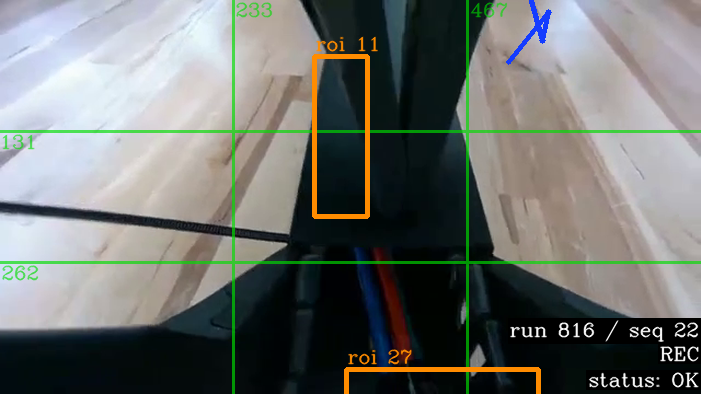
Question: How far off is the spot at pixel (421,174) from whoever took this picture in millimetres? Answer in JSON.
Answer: {"estimate_mm": 97}

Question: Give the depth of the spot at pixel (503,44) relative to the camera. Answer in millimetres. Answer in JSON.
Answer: {"estimate_mm": 288}

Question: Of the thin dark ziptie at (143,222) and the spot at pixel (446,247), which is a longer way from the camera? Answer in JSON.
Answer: {"estimate": "thin dark ziptie at (143,222)"}

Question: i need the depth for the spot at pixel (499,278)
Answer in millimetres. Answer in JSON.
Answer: {"estimate_mm": 82}

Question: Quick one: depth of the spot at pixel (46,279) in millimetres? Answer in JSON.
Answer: {"estimate_mm": 138}

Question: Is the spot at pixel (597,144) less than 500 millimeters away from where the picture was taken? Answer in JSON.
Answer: {"estimate": true}

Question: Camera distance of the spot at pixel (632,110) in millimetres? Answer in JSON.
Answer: {"estimate_mm": 216}

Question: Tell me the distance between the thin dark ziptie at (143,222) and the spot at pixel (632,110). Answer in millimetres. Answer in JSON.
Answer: {"estimate_mm": 281}

